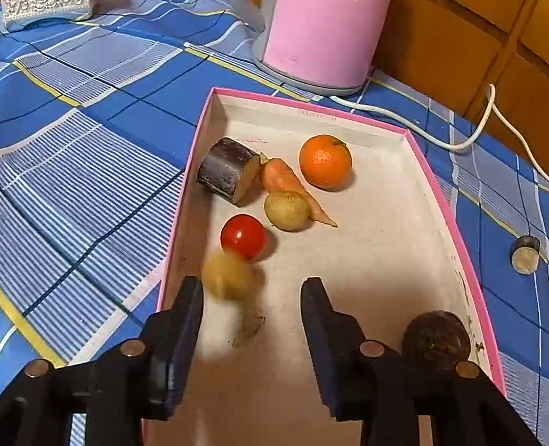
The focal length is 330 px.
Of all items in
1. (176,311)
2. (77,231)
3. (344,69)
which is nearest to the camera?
(176,311)

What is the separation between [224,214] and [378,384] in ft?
0.518

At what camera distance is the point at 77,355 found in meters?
0.131

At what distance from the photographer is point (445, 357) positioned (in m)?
0.154

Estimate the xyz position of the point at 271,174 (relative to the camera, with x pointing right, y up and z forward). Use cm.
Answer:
(-0.2, 3.2, 21.6)

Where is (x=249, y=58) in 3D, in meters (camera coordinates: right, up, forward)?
(-0.029, 0.199, 0.361)

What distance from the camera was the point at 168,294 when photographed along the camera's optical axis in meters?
0.144

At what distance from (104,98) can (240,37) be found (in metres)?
0.226

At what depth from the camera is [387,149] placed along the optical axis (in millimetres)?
291

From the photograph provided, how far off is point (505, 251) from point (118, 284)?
13.26 inches

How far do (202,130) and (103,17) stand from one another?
38.9 centimetres

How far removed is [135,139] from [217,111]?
0.236ft

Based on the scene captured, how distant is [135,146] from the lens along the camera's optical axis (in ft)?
0.768

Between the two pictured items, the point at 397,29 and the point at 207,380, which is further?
the point at 397,29

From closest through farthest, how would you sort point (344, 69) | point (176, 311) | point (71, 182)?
point (176, 311), point (71, 182), point (344, 69)

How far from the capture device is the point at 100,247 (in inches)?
6.73

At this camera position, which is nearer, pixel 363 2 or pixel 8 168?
pixel 8 168

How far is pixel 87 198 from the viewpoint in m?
0.191

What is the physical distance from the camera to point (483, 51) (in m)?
0.373

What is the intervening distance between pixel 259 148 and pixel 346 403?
0.717ft

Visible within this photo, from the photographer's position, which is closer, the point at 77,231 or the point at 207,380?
the point at 207,380

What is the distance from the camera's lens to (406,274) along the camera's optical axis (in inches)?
8.42

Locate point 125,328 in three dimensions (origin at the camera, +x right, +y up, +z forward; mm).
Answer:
(-74, -55, 148)
